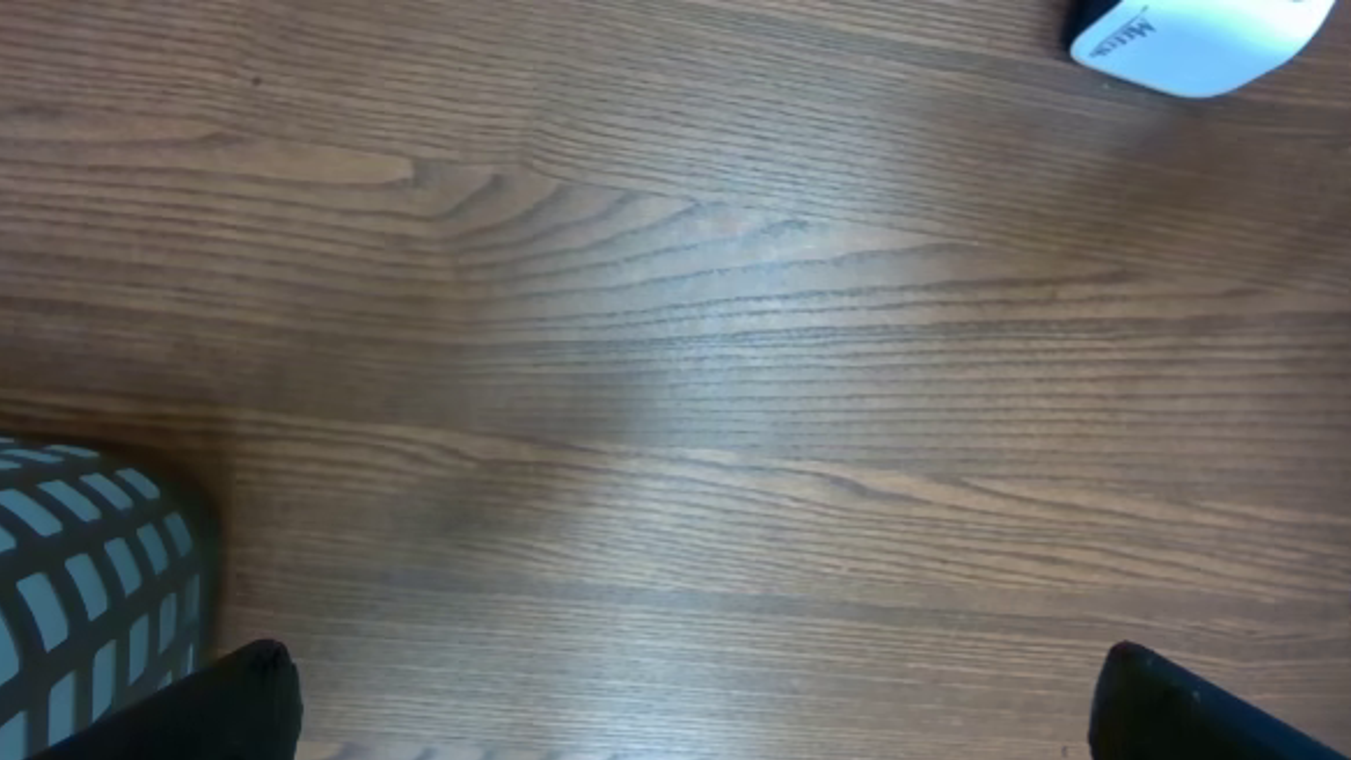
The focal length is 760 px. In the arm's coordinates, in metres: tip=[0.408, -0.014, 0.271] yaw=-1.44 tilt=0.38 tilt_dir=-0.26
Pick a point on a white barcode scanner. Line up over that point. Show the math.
White barcode scanner: pixel (1187, 47)
Spot straight below the gripper: (597, 427)
Error right in the picture ≈ 0.266 m
Error up in the picture ≈ 0.180 m
Picture right, in the arm's axes = (cos(yaw), sin(yaw)) = (cos(-1.44), sin(-1.44)) = (0.130, -0.991)
Picture up, in the arm's axes = (-sin(yaw), cos(yaw)) = (0.991, 0.130)
Move = error right × picture right + error up × picture up = 0.266 × (0.130, -0.991) + 0.180 × (0.991, 0.130) = (0.213, -0.240) m
Target = tip + move = (0.408, -0.014) + (0.213, -0.240) = (0.621, -0.254) m
Length of the move = √(0.213² + (-0.240)²) = 0.321 m
Lined up before the move (within 0.02 m)? 0.321 ≥ 0.02, so no
